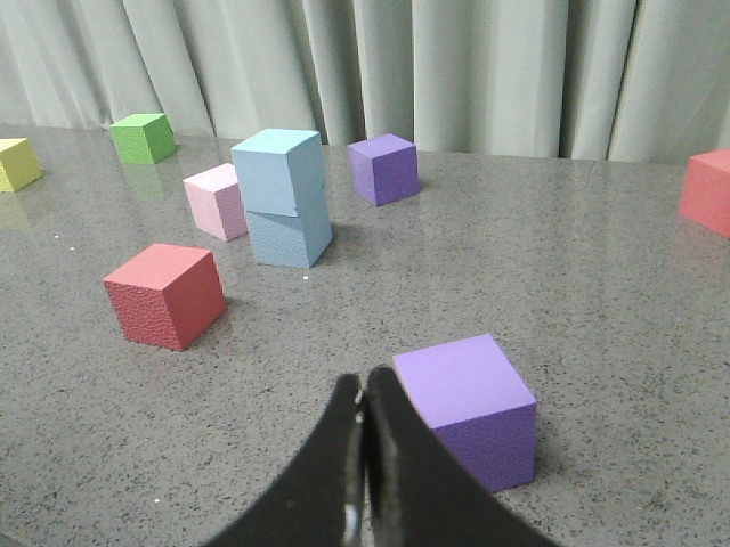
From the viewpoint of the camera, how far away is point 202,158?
33.84 inches

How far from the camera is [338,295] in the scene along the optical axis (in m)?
0.499

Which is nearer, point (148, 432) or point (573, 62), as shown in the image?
point (148, 432)

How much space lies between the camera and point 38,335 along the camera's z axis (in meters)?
0.494

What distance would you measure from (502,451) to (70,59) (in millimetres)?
1028

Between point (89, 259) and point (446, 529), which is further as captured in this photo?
point (89, 259)

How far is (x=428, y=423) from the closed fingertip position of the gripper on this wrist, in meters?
0.177

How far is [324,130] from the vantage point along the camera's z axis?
87.8cm

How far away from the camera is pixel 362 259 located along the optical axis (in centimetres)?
55.0

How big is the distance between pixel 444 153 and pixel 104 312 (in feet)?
1.568

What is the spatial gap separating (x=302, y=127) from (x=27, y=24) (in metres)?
0.553

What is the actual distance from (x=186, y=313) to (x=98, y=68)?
75.3 cm

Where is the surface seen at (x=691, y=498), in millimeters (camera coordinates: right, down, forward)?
(174, 126, 298)

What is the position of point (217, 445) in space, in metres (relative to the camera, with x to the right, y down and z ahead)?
(-0.093, 0.119, 0.364)

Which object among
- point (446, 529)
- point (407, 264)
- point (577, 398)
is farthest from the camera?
point (407, 264)

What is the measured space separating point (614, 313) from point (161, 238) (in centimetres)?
47.1

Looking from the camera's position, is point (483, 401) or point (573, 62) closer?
point (483, 401)

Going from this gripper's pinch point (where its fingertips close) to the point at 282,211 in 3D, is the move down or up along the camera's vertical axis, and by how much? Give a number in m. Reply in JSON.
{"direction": "up", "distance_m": 0.077}

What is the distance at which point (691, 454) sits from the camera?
1.056 ft

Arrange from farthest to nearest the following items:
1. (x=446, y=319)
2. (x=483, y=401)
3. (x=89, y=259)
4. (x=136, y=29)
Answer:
(x=136, y=29) → (x=89, y=259) → (x=446, y=319) → (x=483, y=401)

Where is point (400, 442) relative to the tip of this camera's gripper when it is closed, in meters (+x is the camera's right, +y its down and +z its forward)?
(0.003, -0.004, -0.032)

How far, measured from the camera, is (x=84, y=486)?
1.141 feet

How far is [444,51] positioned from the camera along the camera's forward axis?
0.731 meters

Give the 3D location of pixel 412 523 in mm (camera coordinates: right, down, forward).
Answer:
(6, 30, 65)

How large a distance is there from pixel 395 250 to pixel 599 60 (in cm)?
33.9

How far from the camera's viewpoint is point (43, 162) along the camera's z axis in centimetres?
92.6

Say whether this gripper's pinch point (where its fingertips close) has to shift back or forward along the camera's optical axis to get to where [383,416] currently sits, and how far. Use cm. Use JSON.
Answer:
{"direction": "back", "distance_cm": 2.3}
